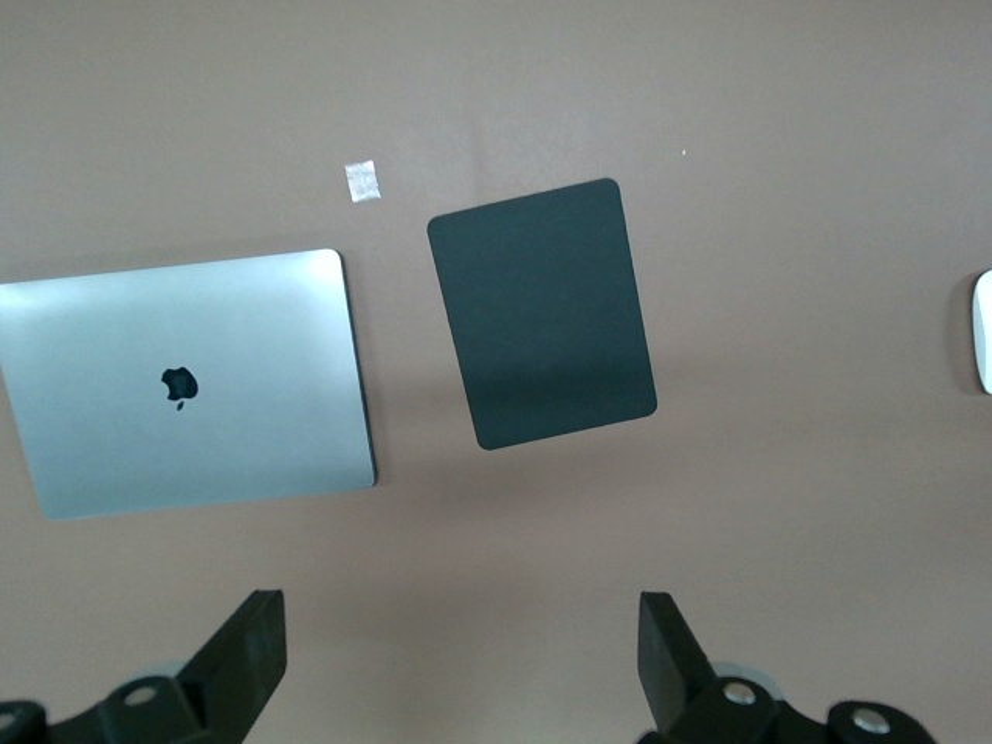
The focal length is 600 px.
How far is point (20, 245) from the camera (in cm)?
50.0
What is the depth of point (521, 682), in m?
0.589
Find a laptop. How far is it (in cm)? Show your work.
Pixel: (186, 383)
Edge pixels: (11, 405), (357, 367)
Apparent span = √((357 − 11)² + (405 − 367)²) = 348 px
Real span ≈ 30.4 cm
Distance = focal length × real span ÷ apparent span = 600 × 30.4 ÷ 348 = 52.4 cm
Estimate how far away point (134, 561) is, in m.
0.559
